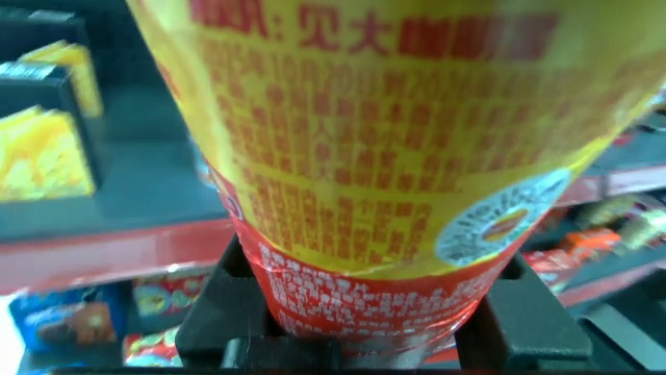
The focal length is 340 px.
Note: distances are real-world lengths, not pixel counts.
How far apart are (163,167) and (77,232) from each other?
99 mm

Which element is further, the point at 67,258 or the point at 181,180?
the point at 181,180

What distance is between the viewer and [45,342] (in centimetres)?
52.8

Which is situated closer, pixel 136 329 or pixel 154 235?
pixel 154 235

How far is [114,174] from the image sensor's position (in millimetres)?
309

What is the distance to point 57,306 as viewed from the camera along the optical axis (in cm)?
50.5

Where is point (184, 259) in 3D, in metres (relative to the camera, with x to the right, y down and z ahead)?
(-0.127, 0.058, 0.290)

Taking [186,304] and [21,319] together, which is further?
[186,304]

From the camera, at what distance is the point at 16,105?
8.87 inches

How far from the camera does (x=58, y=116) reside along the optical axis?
0.786 ft

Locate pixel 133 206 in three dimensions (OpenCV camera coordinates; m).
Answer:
(-0.167, 0.012, 0.283)

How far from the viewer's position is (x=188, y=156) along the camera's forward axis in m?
0.35

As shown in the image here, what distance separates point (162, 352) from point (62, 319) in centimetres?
16.8

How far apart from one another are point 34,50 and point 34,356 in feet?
1.63

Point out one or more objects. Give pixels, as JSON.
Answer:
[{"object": "big yellow-and-red noodle cup", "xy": [395, 156]}]

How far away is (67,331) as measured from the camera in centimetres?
53.1

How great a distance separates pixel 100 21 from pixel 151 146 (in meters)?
0.16

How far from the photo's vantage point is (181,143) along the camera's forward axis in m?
0.37
